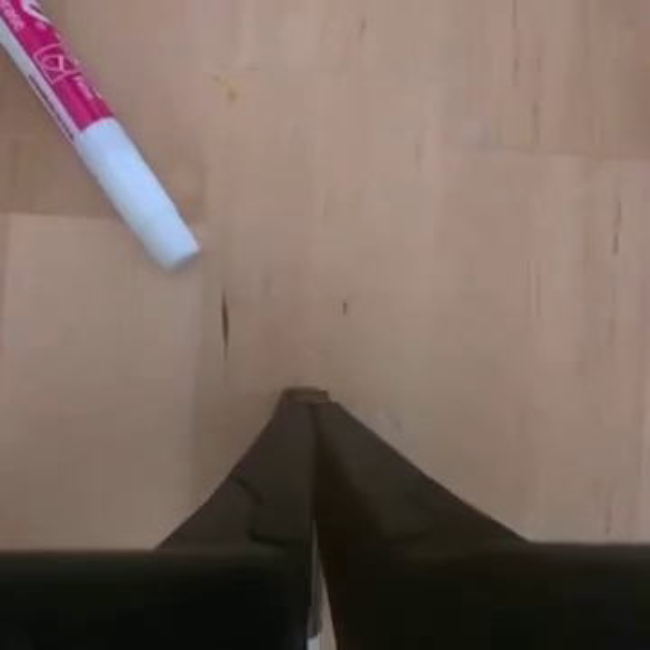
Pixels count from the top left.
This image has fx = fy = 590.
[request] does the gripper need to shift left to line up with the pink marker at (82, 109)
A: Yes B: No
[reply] A: Yes
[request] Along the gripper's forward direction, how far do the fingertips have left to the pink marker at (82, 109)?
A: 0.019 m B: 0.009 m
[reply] A: 0.019 m
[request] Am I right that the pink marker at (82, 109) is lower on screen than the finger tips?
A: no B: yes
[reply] A: no
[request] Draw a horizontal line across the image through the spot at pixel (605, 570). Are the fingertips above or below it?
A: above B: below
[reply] A: above
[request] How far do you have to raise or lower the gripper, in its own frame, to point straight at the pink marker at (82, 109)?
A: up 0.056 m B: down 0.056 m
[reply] A: up 0.056 m
